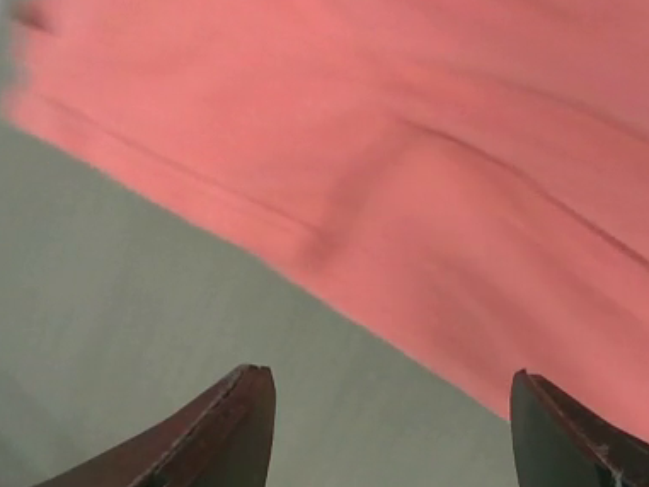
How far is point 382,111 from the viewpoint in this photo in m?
0.292

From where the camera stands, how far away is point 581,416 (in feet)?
0.344

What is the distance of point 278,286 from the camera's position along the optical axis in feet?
1.107

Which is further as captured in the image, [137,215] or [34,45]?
[34,45]

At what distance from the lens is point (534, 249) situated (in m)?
0.258

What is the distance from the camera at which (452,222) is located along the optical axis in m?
0.278

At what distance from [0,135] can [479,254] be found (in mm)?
330

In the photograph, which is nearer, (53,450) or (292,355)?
(292,355)

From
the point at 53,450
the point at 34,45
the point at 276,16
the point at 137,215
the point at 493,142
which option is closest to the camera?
the point at 493,142

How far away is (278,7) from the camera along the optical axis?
31.7cm

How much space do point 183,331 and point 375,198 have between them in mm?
147

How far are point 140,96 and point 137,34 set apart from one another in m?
0.031

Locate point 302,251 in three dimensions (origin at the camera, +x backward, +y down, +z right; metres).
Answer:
(-0.326, 0.004, -0.010)

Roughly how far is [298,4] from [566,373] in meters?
0.199

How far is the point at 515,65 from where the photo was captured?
256 millimetres

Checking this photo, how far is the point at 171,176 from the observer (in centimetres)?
37.1

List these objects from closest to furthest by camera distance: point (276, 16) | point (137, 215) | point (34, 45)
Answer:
point (276, 16) < point (137, 215) < point (34, 45)

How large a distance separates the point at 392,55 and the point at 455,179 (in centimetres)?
5.9

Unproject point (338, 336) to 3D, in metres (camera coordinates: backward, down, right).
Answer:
(-0.320, 0.045, 0.007)

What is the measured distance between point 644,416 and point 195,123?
0.832ft

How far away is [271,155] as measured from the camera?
12.96 inches

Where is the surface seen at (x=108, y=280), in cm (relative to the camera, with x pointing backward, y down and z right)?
(-41.2, 2.3, -12.7)

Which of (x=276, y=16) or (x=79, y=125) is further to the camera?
(x=79, y=125)
